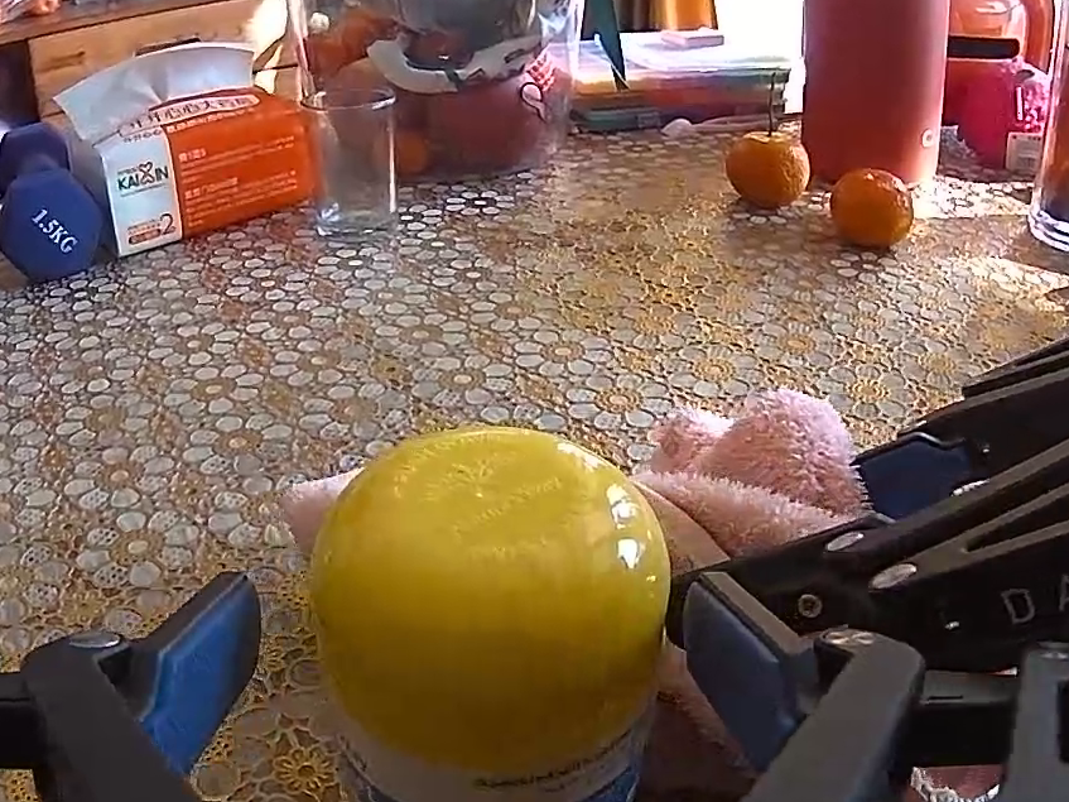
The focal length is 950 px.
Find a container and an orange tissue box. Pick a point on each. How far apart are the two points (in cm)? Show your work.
Container: pixel (486, 596), depth ≈ 12.6 cm
Orange tissue box: pixel (196, 167), depth ≈ 51.9 cm
Offset in the image plane ≈ 21.6 cm
Depth offset = 51.9 − 12.6 = 39.3 cm
Straight-line distance = √(offset in the image plane² + depth offset²) = √(21.6² + 39.3²) = 44.8 cm
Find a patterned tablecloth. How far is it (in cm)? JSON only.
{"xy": [360, 344], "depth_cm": 42.4}
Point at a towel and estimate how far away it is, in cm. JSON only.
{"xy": [751, 457], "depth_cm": 21.0}
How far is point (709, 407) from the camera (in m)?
0.372
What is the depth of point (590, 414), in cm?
37.0
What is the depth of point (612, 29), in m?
0.563
